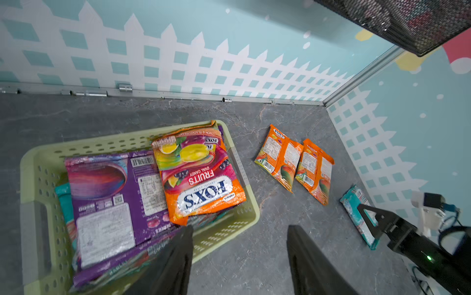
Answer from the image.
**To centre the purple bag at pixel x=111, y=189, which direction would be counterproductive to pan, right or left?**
Right.

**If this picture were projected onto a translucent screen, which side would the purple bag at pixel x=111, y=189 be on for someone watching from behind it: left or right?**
Right.

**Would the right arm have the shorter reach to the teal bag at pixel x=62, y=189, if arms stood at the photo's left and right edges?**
No.

